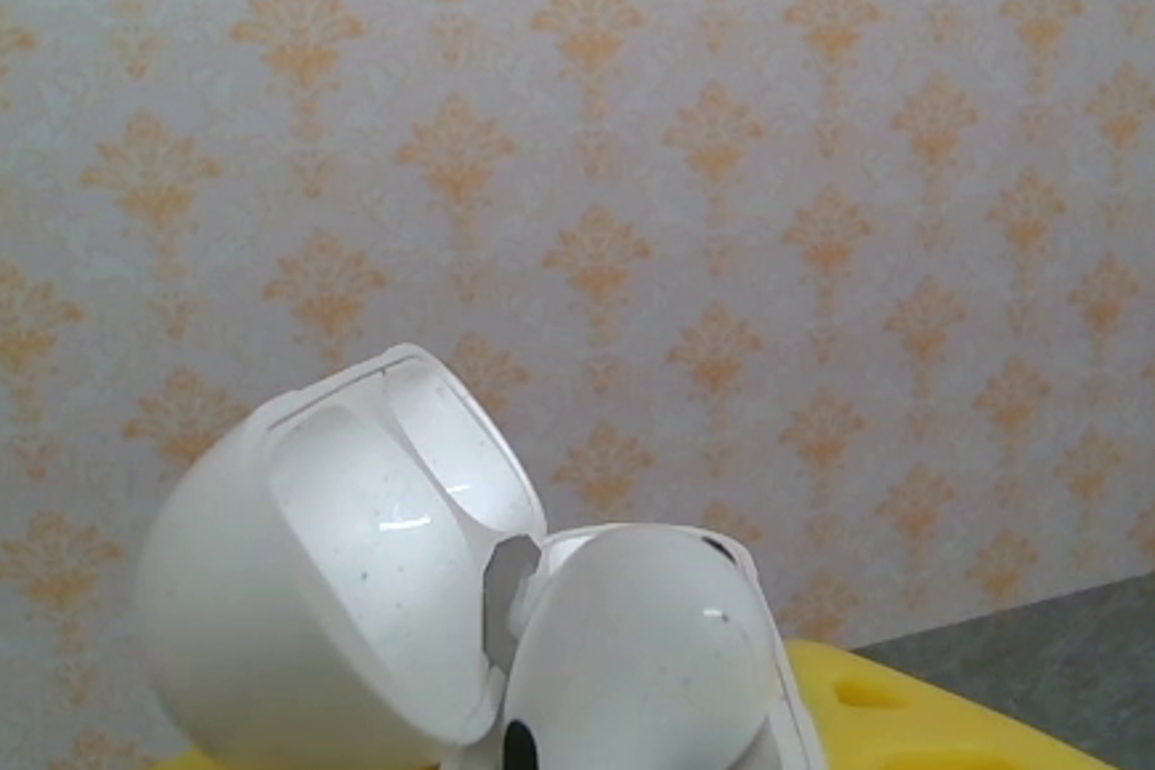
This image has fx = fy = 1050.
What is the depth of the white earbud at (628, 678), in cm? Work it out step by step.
Physical size ≈ 1.6 cm
Opposite edges: (511, 678), (779, 678)
Apparent size = 779 - 511 = 268 px
Distance from the camera = focal length × physical size / apparent size = 1050 × 1.6 / 268 = 6.3 cm
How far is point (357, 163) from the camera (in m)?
0.515
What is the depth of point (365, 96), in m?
0.509
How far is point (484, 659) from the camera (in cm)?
6.2
